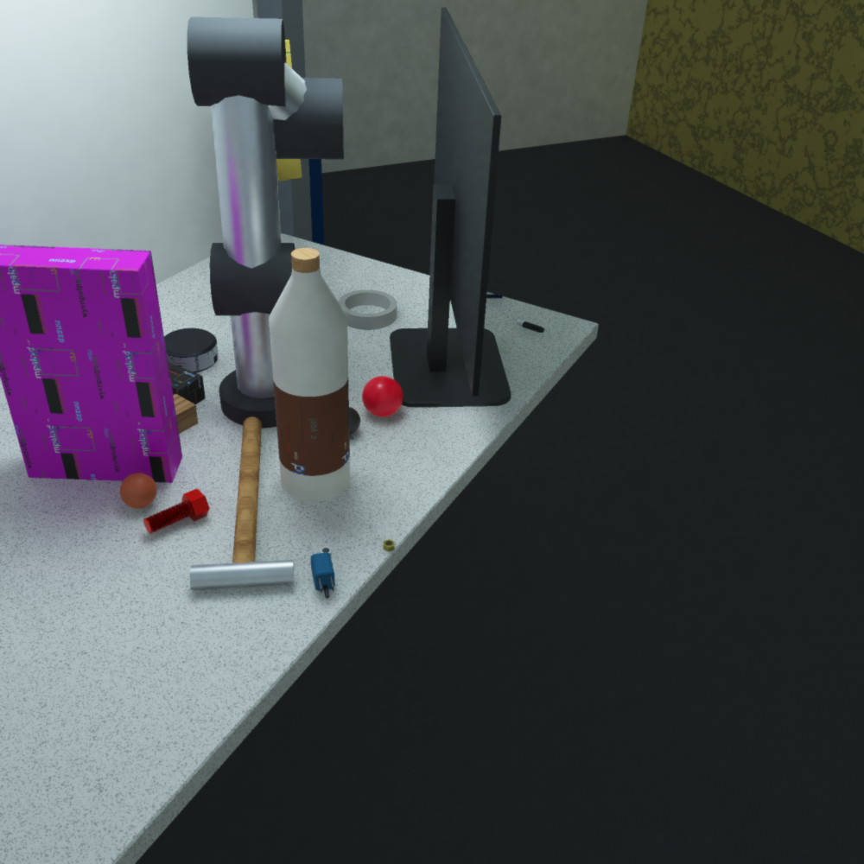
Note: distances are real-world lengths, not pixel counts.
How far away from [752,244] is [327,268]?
9.001 ft

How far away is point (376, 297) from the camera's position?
5.039 feet

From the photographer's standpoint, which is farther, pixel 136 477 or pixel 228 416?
pixel 228 416

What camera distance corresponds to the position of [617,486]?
2.465m

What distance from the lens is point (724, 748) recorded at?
1795 mm

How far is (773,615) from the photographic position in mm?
2095

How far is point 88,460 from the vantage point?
1117 mm

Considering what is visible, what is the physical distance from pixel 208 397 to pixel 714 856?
1.199 metres

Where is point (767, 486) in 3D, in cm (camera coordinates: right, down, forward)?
(92.9, 14.9, 249.4)

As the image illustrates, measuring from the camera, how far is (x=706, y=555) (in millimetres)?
2255

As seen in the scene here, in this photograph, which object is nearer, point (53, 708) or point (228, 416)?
point (53, 708)

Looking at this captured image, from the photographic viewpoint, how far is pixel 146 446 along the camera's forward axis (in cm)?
110.3

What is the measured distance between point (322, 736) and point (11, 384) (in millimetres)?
1020

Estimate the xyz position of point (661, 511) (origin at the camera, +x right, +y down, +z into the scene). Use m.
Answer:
(0.608, 0.209, 2.388)

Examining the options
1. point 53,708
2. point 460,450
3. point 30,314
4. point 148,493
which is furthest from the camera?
point 460,450

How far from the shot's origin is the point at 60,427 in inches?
42.82

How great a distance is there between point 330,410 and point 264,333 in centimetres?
19.7
